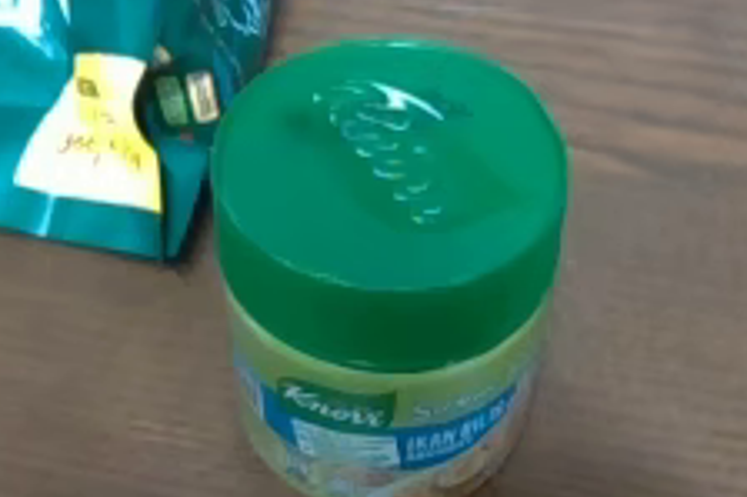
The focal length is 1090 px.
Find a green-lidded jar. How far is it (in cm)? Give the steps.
Pixel: (388, 151)
Edge pixels: (225, 278), (551, 278)
Size in pixels = 551 - 225 = 326 px
Actual size ~ 5.9 cm
Distance from the camera = focal length * actual size / size in pixels = 1090 * 5.9 / 326 = 19.7 cm
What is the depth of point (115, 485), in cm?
24.5
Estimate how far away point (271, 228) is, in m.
0.19
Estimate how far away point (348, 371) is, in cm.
19.3
